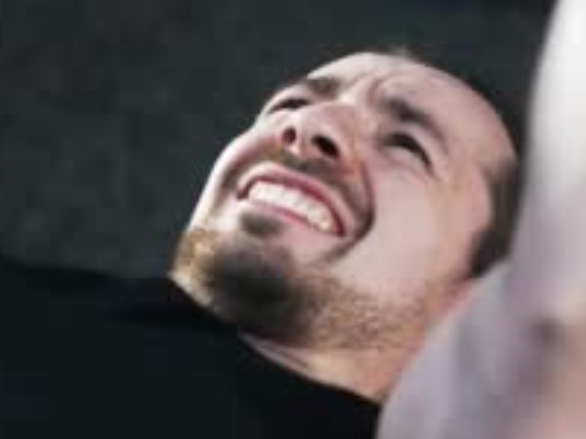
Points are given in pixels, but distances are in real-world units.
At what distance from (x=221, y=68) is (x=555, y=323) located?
1.59m

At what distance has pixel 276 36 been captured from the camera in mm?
2586

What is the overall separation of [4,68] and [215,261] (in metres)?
1.26

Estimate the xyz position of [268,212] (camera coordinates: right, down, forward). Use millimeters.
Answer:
(-15, -4, 1338)

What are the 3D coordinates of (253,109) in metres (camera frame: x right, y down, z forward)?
(-0.04, -0.12, 2.47)

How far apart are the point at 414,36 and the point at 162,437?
1427 millimetres

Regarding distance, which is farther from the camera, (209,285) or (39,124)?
(39,124)

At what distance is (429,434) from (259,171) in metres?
0.32

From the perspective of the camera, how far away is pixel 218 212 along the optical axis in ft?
4.50

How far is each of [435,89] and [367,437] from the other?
0.27 m

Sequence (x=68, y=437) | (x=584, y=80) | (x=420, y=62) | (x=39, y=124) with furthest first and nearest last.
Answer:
(x=39, y=124)
(x=420, y=62)
(x=68, y=437)
(x=584, y=80)

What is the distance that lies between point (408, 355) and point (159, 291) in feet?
0.52

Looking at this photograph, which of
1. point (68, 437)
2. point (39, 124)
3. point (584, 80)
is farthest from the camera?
point (39, 124)

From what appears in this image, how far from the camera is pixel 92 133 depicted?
246 cm

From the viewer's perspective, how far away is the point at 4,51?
8.50 feet

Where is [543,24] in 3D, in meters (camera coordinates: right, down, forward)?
(0.30, -0.23, 2.62)

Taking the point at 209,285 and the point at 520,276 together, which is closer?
the point at 520,276

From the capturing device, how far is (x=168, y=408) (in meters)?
1.23

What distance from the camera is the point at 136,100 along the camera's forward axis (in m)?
2.51

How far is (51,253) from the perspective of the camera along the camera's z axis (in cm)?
229

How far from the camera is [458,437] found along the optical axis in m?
1.06

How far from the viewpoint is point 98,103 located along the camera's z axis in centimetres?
251
